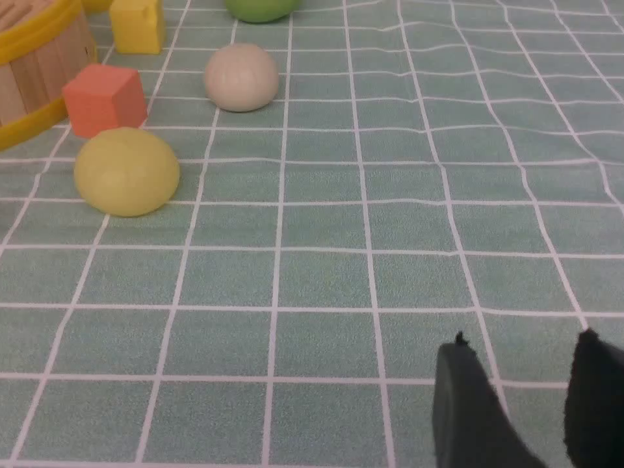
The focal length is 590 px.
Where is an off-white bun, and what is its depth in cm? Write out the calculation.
Pixel: (241, 77)
Endpoints: (205, 77), (279, 77)
Apparent size = 279 - 205 = 74 px
Real size ≈ 5.1 cm
Distance = focal length × real size / apparent size = 590 × 5.1 / 74 = 40.7 cm
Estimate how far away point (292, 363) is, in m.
0.254
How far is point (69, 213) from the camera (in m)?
0.340
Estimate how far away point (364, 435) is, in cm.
22.8
